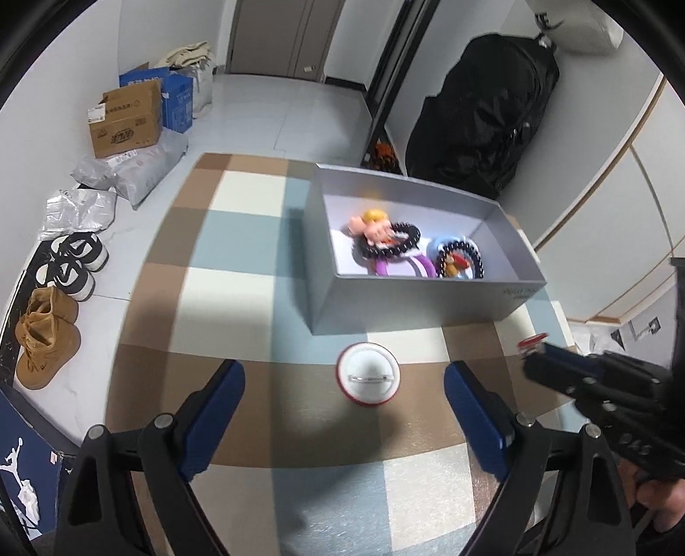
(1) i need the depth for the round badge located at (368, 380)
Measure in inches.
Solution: 6 in
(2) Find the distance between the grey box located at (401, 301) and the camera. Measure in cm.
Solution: 15 cm
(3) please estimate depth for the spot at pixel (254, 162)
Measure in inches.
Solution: 10 in
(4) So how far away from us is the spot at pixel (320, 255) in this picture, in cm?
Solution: 15 cm
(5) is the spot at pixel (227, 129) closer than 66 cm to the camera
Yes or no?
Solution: no
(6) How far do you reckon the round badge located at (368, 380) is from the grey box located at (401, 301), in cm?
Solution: 5 cm
